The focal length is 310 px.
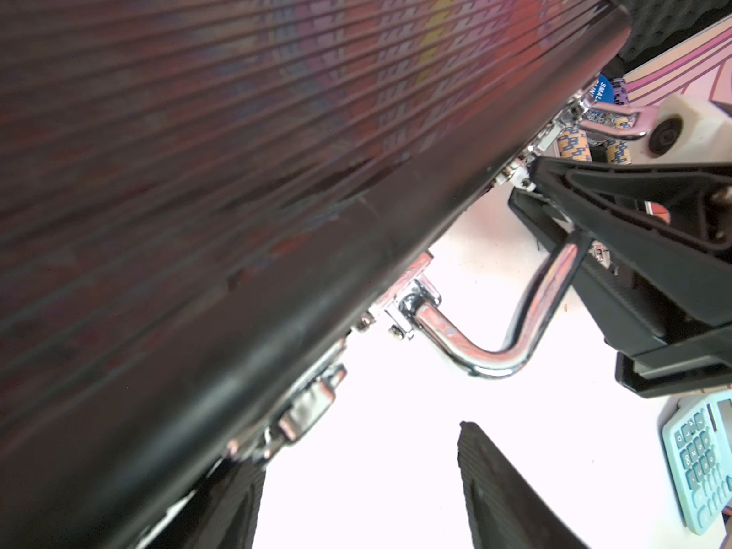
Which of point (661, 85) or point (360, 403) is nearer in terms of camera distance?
point (360, 403)

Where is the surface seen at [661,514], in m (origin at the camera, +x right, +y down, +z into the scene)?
(0.325, 0.247, 0.351)

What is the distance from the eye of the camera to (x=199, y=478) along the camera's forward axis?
0.06m

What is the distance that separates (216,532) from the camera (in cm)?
6.5

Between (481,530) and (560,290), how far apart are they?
7.2 cm

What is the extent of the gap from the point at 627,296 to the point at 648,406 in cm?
35.6

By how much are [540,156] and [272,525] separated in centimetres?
19.9

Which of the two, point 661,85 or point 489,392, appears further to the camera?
point 661,85

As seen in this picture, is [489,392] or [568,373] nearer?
[489,392]

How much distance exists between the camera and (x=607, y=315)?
0.14m

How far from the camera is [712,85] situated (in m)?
0.48

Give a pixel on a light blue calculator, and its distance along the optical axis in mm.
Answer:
(712,456), 393 mm

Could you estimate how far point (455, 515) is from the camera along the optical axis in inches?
8.01

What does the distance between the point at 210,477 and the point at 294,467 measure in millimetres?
96

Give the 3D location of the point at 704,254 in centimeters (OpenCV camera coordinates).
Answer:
(11.3, -0.6, 10.6)

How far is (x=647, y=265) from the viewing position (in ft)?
0.38

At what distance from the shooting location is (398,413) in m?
0.19

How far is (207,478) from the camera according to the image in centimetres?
6.9
